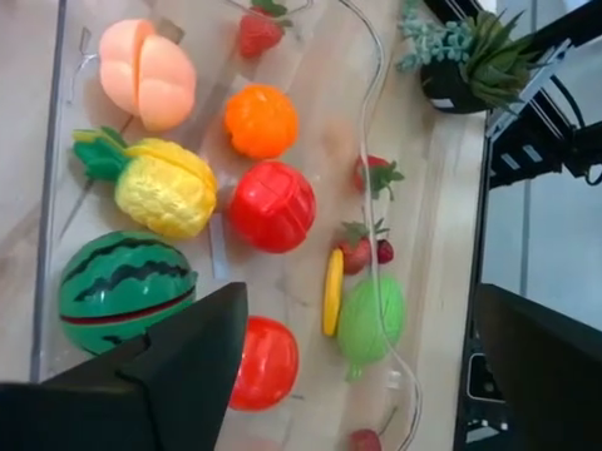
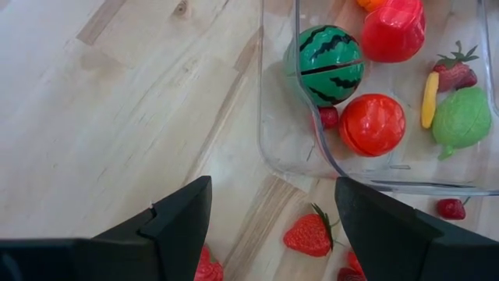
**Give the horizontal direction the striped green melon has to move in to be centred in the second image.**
Left

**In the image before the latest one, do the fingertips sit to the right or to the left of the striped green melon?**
Right

